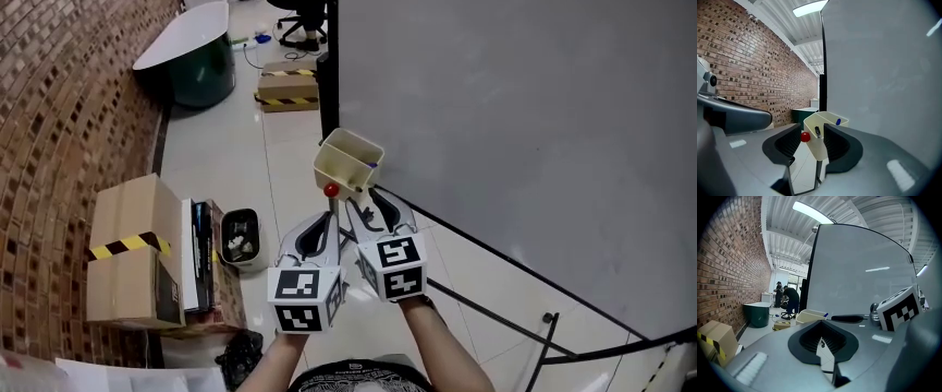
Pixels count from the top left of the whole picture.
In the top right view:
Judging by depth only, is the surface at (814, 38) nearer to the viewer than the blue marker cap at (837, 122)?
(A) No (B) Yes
A
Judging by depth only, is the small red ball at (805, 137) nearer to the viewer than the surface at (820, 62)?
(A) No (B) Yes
B
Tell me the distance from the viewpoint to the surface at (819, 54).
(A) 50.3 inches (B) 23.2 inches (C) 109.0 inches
C
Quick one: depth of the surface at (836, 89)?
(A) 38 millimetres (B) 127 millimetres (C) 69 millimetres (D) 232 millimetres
D
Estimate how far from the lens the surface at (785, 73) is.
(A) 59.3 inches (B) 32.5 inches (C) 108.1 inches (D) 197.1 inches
A
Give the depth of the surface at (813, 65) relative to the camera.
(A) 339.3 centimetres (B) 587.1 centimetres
A
